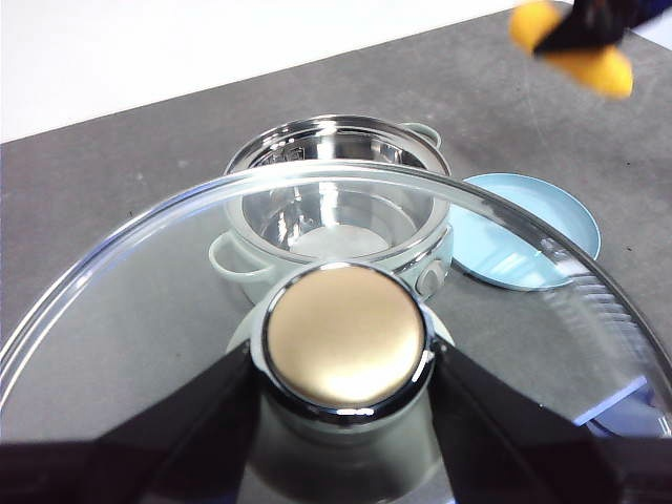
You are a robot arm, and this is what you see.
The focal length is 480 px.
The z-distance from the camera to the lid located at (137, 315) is 52.0 cm.
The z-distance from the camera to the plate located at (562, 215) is 62.1 cm.
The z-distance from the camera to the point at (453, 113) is 80.8 cm.
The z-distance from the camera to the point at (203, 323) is 50.9 cm.
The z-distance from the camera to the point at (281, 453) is 11.0 cm.
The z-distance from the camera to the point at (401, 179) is 20.3 cm.
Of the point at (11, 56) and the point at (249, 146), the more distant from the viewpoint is the point at (11, 56).
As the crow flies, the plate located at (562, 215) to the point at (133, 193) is 59.0 cm.
